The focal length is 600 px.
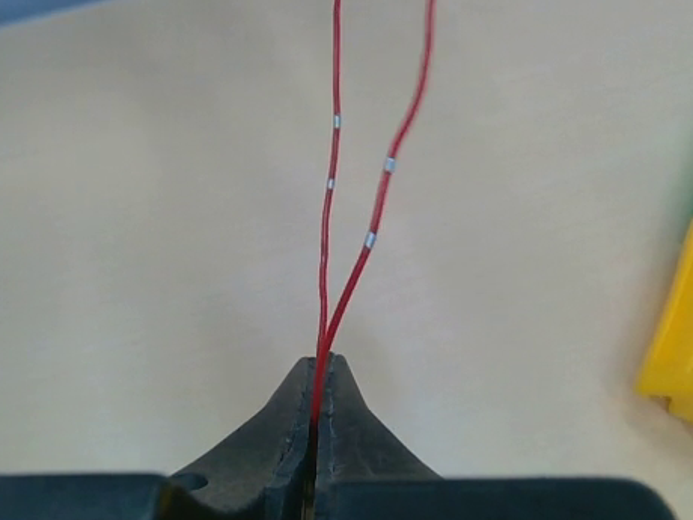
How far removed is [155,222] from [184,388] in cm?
11.9

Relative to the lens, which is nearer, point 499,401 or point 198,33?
point 499,401

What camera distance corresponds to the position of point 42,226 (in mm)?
392

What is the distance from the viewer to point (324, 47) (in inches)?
18.55

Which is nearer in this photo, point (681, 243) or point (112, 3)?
point (681, 243)

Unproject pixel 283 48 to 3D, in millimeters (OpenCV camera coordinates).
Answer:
(-49, -164, 473)

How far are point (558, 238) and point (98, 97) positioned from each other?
1.141ft

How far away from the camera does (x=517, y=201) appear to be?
385mm

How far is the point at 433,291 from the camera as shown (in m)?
0.35

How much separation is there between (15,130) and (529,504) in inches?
19.41

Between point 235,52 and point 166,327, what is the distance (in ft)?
0.79

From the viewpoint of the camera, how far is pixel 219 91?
451 mm

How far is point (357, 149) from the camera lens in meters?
0.41

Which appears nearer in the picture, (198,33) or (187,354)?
(187,354)

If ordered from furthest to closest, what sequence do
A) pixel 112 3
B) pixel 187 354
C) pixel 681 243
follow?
pixel 112 3 → pixel 681 243 → pixel 187 354

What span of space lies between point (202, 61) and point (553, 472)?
383 mm

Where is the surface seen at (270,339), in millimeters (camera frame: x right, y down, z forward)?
(-44, 46, 341)

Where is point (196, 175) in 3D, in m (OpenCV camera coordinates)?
(-0.102, -0.057, 0.409)

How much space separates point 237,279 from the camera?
36.3cm

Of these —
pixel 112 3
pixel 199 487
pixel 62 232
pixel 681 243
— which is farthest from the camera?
pixel 112 3

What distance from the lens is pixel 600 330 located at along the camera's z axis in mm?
335

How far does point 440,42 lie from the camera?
469 millimetres

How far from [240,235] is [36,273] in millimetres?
130
